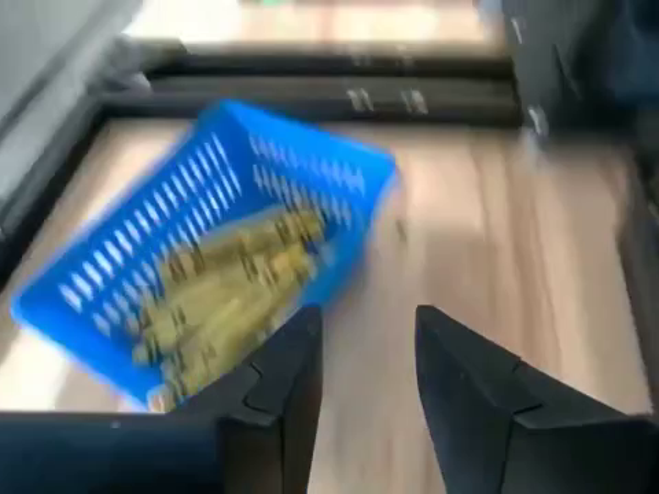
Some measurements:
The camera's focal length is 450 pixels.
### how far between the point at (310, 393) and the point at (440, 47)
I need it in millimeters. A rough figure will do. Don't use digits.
Three hundred forty-four millimetres

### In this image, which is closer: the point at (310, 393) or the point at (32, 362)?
The point at (310, 393)

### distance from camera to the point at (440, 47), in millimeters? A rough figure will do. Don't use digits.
Three hundred fifty-four millimetres

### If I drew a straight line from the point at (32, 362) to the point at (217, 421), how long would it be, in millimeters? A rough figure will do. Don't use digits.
Two hundred fifty millimetres

